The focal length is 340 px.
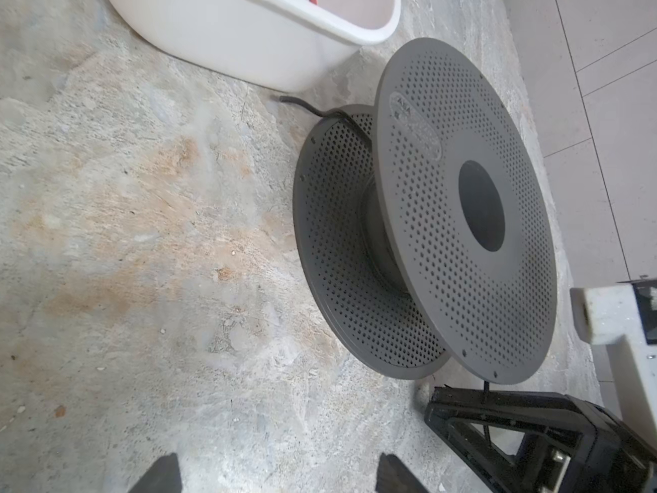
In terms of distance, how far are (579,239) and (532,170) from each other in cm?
37.2

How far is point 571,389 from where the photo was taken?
1.456 feet

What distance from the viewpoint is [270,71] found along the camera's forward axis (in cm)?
19.3

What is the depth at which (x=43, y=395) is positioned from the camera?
0.106 meters

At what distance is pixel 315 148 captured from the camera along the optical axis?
23.6 cm

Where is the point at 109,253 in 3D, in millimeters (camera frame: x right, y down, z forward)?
(-95, 3, 133)

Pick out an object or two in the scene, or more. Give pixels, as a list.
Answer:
- cable [308,107]

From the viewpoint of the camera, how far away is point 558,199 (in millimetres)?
605

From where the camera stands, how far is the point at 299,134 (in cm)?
22.9

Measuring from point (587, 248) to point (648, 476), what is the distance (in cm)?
49.1

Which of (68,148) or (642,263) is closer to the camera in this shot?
(68,148)

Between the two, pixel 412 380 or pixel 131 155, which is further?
pixel 412 380

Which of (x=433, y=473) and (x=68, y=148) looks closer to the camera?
(x=68, y=148)

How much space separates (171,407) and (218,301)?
50 mm

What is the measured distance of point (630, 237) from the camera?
1.805 feet

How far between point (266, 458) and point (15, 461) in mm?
104

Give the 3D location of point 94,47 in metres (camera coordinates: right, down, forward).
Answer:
(-0.110, -0.087, 0.151)

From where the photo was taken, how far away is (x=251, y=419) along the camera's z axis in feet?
0.517
